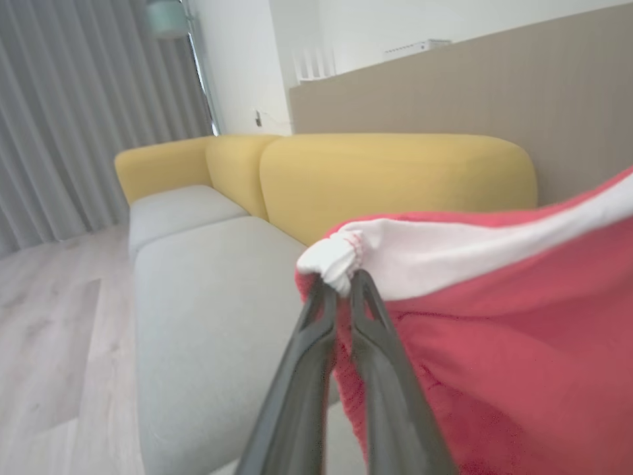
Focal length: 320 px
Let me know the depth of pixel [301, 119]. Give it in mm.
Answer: 1733 millimeters
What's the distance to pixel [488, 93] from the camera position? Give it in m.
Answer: 0.775 meters
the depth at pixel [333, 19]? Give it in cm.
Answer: 162.8 centimeters
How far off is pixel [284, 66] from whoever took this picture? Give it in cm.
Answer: 170.5 centimeters
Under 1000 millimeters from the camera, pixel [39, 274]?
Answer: No
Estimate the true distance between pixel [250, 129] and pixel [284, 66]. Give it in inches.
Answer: 32.3 inches
